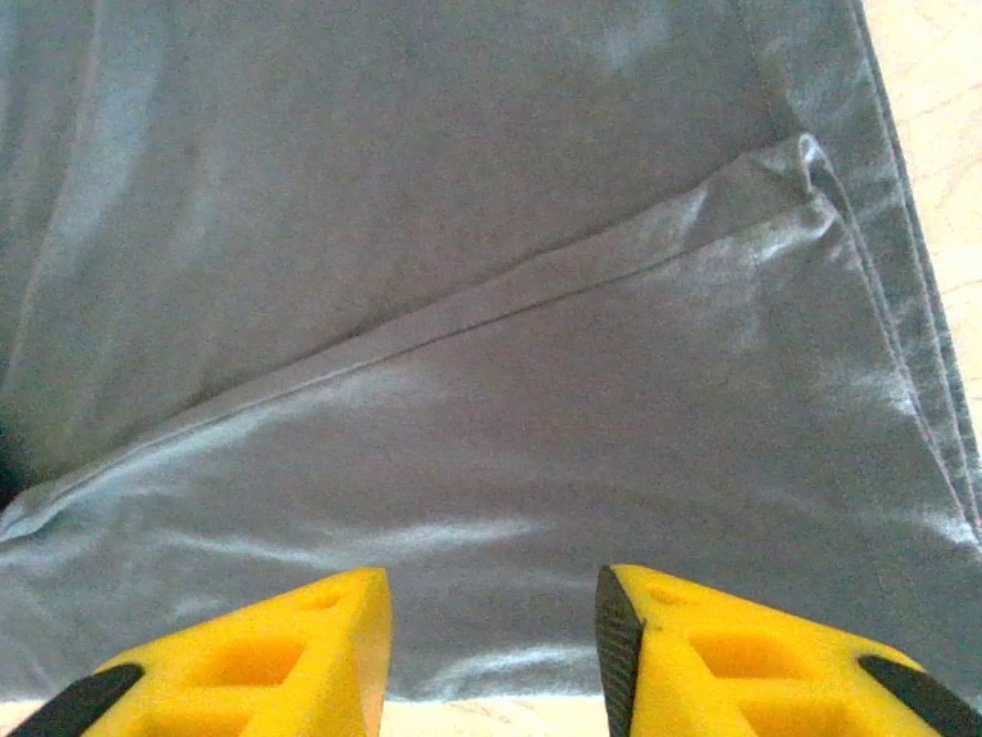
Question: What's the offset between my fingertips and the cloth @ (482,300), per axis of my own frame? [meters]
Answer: 0.002m left, 0.009m up, 0.111m forward

